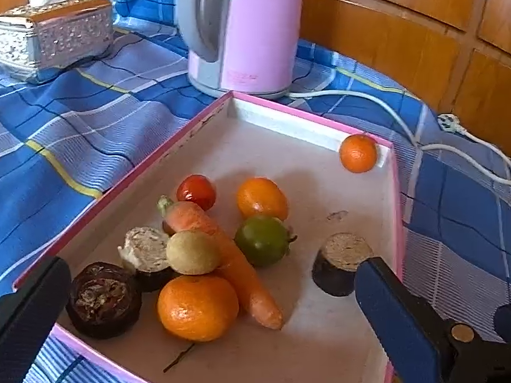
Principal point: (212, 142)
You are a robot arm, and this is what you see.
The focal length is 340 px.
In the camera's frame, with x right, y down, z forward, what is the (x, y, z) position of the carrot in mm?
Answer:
(11, 57, 182)
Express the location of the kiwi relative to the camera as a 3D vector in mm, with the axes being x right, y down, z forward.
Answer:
(-10, 47, 168)
